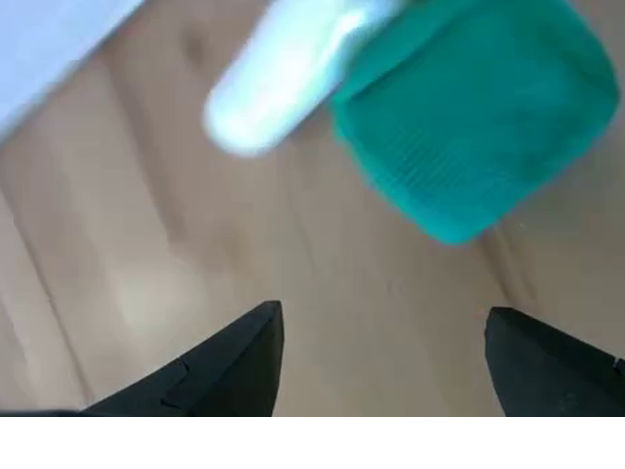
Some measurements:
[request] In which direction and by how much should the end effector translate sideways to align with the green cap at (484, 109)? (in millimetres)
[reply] Right by 19 mm
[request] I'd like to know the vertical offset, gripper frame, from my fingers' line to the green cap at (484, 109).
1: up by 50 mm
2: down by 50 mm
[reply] 1
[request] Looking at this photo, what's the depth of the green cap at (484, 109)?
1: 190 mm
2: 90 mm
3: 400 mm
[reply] 2
